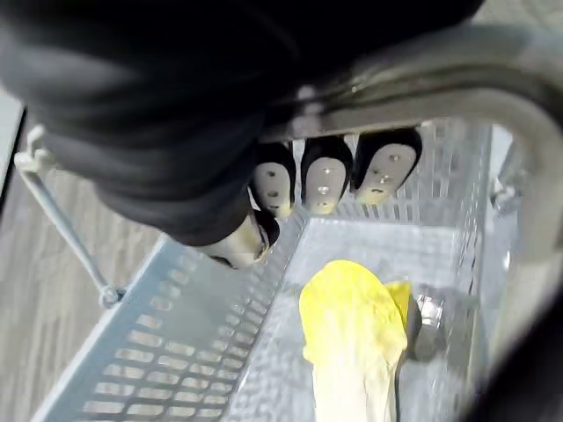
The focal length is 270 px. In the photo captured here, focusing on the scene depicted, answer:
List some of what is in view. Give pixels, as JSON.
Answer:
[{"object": "yellow-and-cream vegetable", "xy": [353, 326]}]

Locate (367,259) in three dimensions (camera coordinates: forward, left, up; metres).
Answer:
(0.333, -0.116, -0.048)

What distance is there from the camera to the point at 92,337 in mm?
196

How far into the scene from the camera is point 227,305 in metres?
0.292

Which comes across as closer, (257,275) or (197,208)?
(197,208)

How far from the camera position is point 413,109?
61mm

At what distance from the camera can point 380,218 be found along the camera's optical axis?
0.343m

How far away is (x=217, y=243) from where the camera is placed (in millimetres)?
88

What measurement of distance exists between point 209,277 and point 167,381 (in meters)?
0.101

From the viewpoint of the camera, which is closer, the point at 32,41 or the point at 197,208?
the point at 32,41

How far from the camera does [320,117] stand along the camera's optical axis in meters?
0.067

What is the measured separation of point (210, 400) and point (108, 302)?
6.61 inches

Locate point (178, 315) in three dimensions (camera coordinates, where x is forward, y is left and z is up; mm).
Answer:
(246, 89, -87)

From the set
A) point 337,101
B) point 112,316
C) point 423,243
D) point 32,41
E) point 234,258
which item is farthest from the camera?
point 423,243

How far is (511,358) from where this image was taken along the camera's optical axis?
15.2 cm

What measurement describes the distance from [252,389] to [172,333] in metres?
0.134

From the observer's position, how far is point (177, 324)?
24.7cm

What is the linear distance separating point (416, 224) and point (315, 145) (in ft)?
0.944
